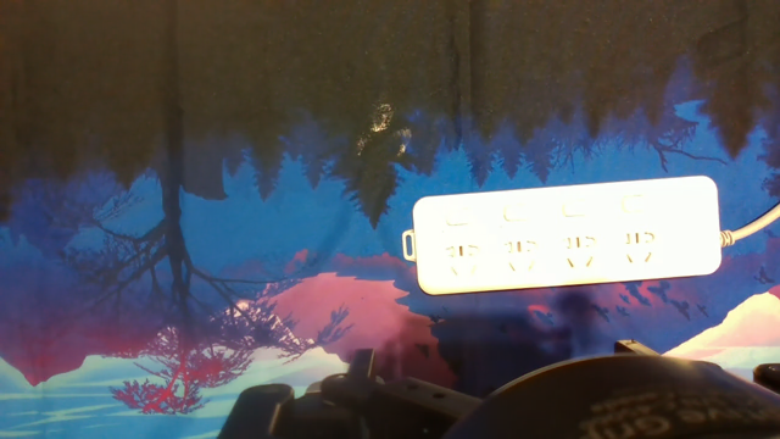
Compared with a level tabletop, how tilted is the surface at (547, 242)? 3°.
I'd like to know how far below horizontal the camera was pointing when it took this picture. 88°.
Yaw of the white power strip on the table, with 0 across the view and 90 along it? 4°.
